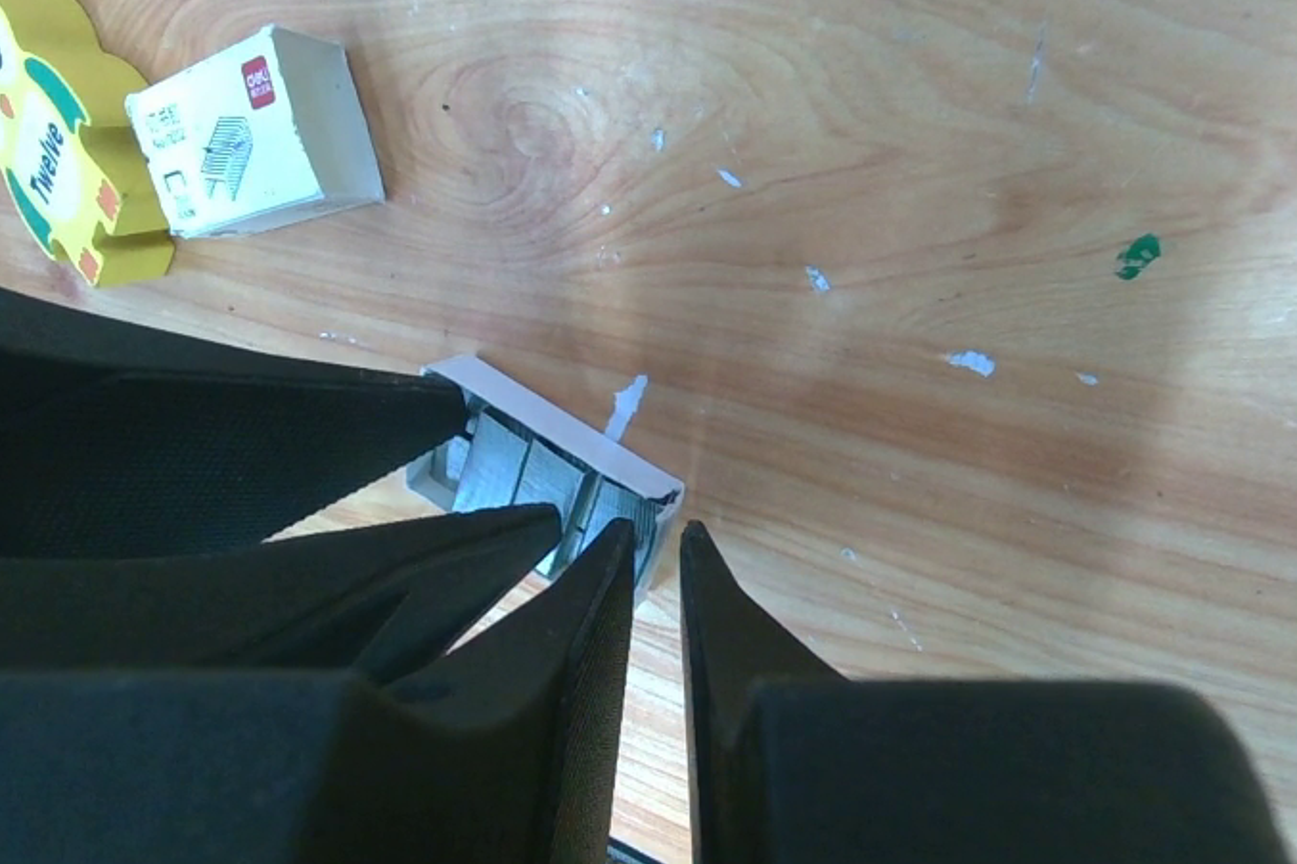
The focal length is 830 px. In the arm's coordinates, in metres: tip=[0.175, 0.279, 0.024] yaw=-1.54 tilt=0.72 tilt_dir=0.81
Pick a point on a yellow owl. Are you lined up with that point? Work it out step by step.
Yellow owl: at (39, 112)
Where the gripper would land if it went straight down: (686, 515)
Gap right in the picture ≈ -0.166 m
Gap up in the picture ≈ 0.072 m
Picture right, in the arm's axes = (cos(yaw), sin(yaw)) = (cos(-1.54), sin(-1.54)) = (0.031, -1.000)
Picture up, in the arm's axes = (-sin(yaw), cos(yaw)) = (1.000, 0.031)
Move = gap right * picture right + gap up * picture up = -0.166 * (0.031, -1.000) + 0.072 * (1.000, 0.031) = (0.067, 0.168) m
Target = tip + move = (0.175, 0.279) + (0.067, 0.168) = (0.242, 0.447) m
Length of the move = sqrt(0.067^2 + 0.168^2) = 0.181 m
Lined up (within 0.02 m)? 0.181 >= 0.02, so no
